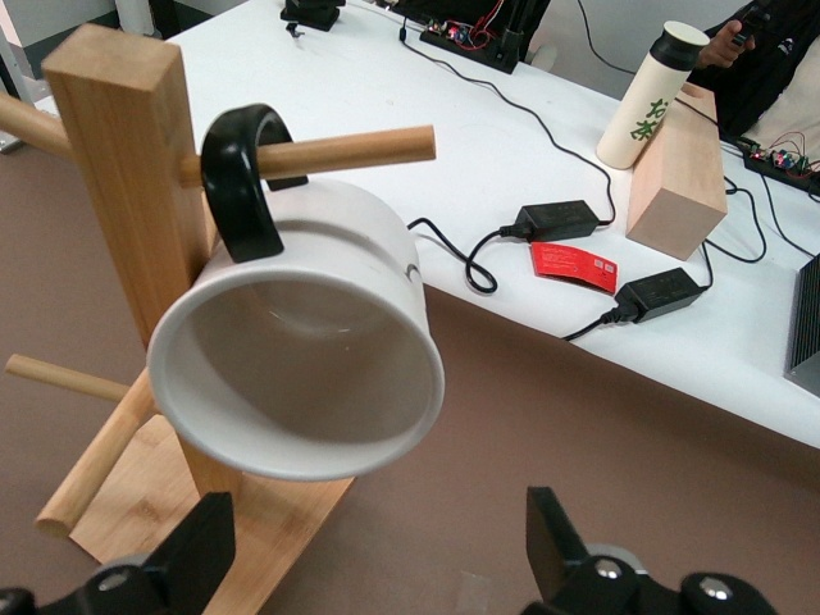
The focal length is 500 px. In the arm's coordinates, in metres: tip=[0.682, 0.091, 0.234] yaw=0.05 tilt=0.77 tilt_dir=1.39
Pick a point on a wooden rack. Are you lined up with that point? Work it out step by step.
Wooden rack: at (127, 192)
Where the gripper would land, going straight down: (329, 604)
Gap right in the image ≈ -0.088 m
Gap up in the image ≈ 0.067 m
Image right, in the arm's axes = (cos(yaw), sin(yaw)) = (cos(0.05), sin(0.05)) = (0.999, 0.050)
Image up, in the arm's axes = (-sin(yaw), cos(yaw)) = (-0.050, 0.999)
Move = gap right · image right + gap up · image up = -0.088 · (0.999, 0.050) + 0.067 · (-0.050, 0.999) = (-0.091, 0.063) m
Goal = tip + move = (0.682, 0.091) + (-0.091, 0.063) = (0.591, 0.154) m
Distance to move = √((-0.091)² + 0.063²) = 0.111 m
Lined up (within 0.02 m)? 0.111 ≥ 0.02, so no
